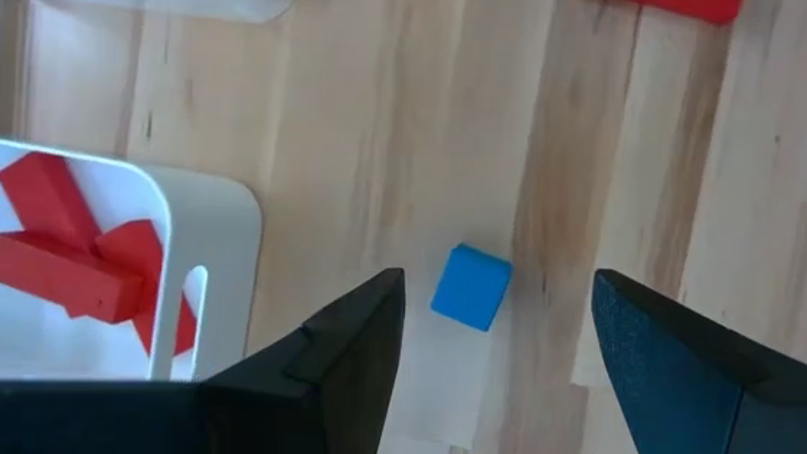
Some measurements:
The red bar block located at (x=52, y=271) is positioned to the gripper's left.
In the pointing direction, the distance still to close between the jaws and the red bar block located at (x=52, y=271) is 115 millimetres.
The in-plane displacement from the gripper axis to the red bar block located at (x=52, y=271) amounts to 222 millimetres to the left and 54 millimetres down.
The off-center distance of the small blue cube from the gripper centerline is 4 millimetres to the left.
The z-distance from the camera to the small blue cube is 217 millimetres.
